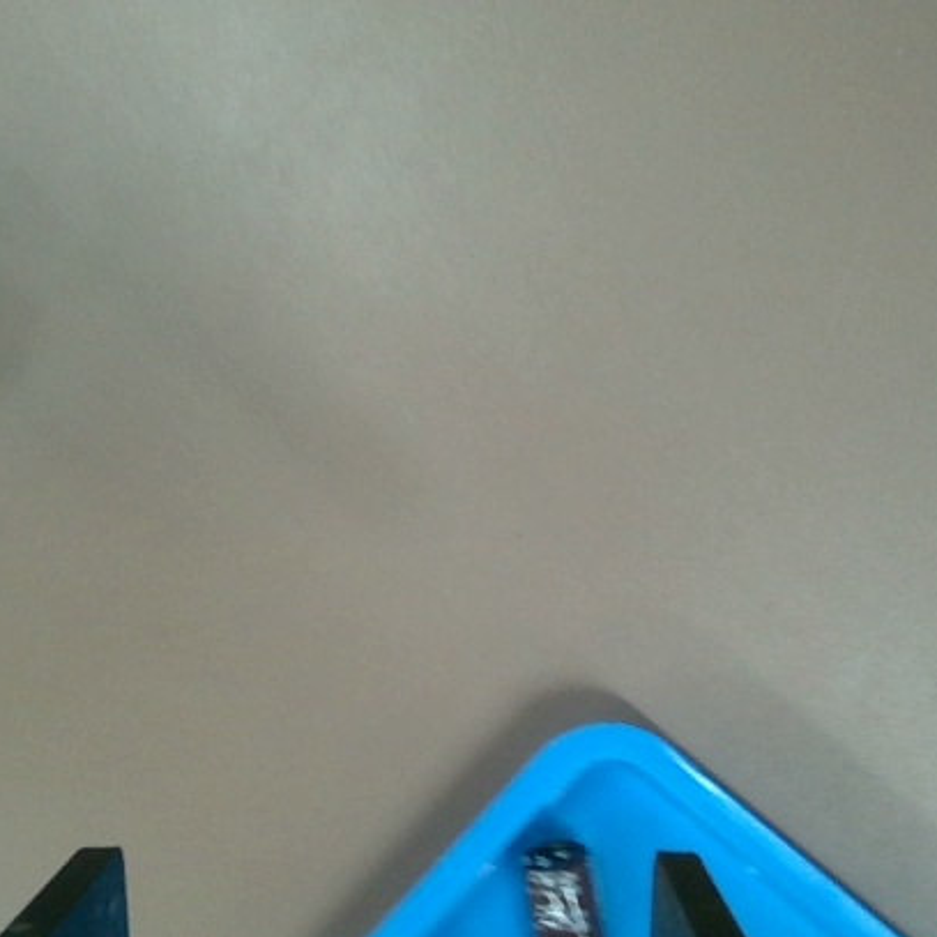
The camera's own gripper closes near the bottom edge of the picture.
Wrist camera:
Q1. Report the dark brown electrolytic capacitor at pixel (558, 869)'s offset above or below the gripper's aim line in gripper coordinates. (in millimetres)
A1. down by 81

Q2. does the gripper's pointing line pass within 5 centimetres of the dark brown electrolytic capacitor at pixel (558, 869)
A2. nope

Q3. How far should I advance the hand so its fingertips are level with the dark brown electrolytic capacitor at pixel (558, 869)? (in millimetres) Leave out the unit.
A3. 196

